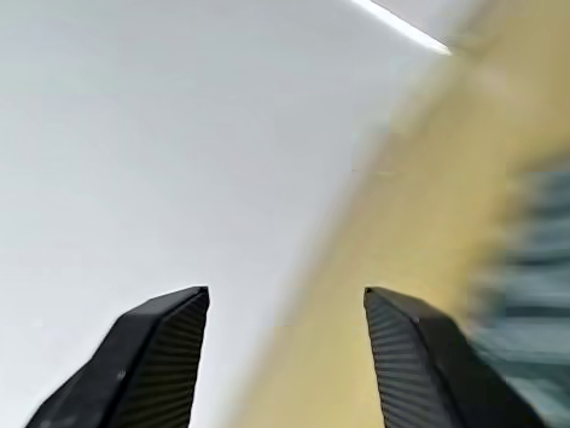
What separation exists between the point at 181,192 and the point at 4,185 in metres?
0.303

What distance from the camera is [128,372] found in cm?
5.8

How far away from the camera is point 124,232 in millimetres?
682

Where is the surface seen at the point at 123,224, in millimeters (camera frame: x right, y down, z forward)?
(-304, 20, 685)

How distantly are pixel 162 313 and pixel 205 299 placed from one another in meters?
0.022

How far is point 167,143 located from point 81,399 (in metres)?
0.733

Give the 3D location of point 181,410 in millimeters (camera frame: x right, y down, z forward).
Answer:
(-23, 43, 76)

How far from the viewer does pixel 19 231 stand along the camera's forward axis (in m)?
0.637

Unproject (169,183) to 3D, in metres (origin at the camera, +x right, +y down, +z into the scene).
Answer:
(-0.226, -0.059, 0.722)

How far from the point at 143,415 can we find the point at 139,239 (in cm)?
67.4

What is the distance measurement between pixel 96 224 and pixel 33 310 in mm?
181

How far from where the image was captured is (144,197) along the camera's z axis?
703 millimetres

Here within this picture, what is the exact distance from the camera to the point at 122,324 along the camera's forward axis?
0.069 m

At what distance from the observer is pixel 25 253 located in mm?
631

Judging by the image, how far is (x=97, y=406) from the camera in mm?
53

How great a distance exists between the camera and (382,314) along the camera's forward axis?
86mm

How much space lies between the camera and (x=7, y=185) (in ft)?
2.135
